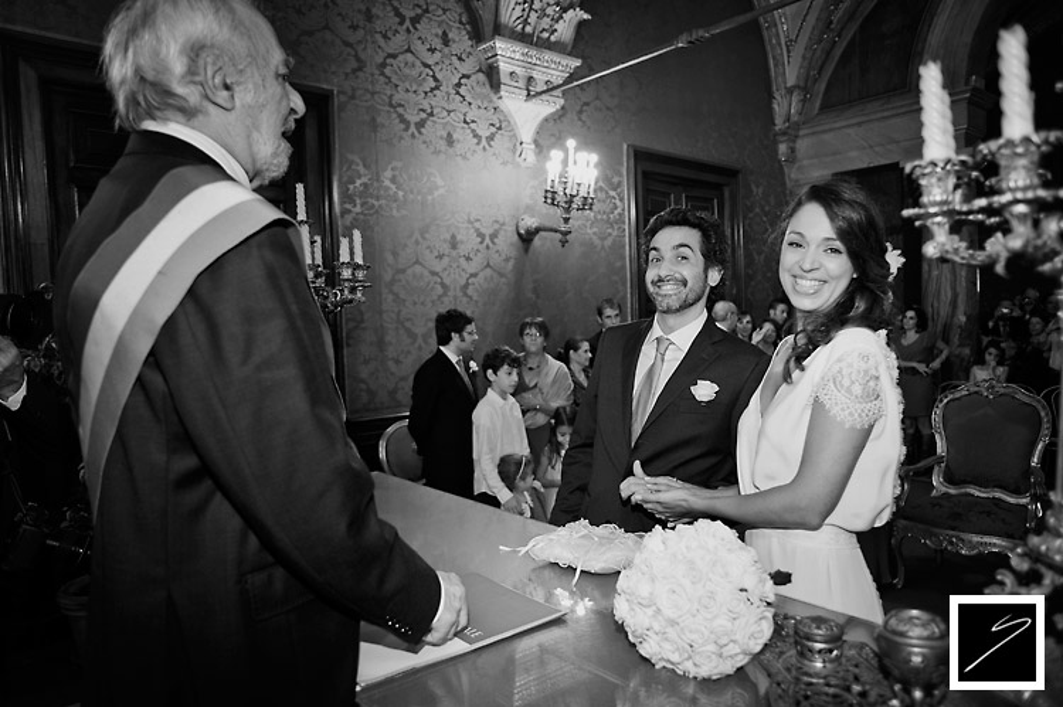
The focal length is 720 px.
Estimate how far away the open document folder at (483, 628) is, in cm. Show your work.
Opposite edges: (357, 686), (563, 611)
True size ≈ 42.1 cm
Size in the image = √((563 − 357)² + (686 − 611)²) = 219 px
Depth = focal length × true size / size in the image = 720 × 42.1 / 219 = 138.4 cm
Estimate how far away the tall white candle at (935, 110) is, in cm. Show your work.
Opposite edges: (934, 61), (939, 160)
True size ≈ 10.3 cm
Size in the image = √((939 − 934)² + (160 − 61)²) = 99 px
Depth = focal length × true size / size in the image = 720 × 10.3 / 99 = 74.9 cm
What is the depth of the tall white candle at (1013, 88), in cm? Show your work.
Opposite edges: (1012, 25), (1019, 138)
True size ≈ 10.7 cm
Size in the image = √((1019 − 1012)² + (138 − 25)²) = 113 px
Depth = focal length × true size / size in the image = 720 × 10.7 / 113 = 68.2 cm
